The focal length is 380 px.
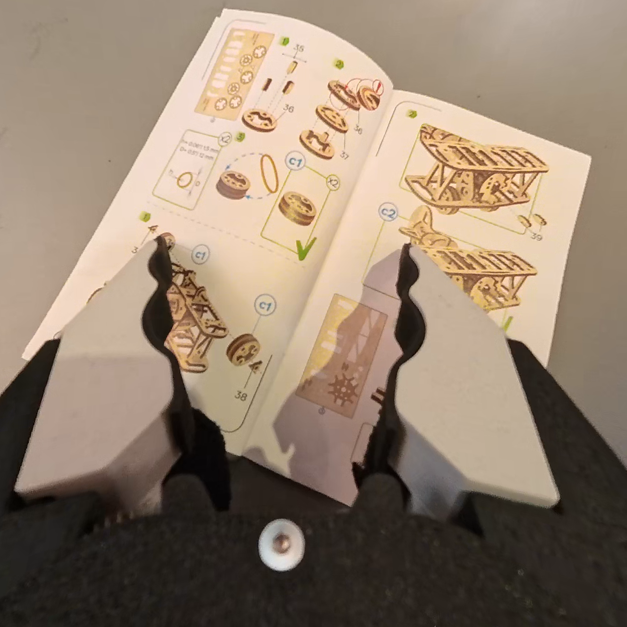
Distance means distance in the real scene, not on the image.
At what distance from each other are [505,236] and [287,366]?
102 millimetres

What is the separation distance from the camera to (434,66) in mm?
168

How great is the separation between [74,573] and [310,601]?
0.096 ft

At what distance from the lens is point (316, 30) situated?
6.57 inches

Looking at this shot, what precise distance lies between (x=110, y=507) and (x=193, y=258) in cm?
10.2

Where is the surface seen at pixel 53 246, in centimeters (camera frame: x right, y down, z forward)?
(-10.5, -2.8, 14.5)

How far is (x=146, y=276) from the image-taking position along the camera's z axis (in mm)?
106

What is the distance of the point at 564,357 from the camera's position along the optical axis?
0.497ft

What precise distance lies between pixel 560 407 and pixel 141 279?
0.10 metres

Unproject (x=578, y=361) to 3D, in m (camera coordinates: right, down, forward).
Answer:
(0.098, 0.016, 0.152)

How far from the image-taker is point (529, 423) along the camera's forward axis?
0.243ft

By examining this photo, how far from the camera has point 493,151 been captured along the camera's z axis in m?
0.16

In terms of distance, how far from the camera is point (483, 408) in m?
0.08

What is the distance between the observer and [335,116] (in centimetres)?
16.1

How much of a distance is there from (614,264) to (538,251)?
3.0 cm

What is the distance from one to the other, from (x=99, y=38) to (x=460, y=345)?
0.660 ft

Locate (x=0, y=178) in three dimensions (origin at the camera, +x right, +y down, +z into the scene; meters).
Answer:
(-0.132, -0.058, 0.147)

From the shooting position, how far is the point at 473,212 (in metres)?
0.16
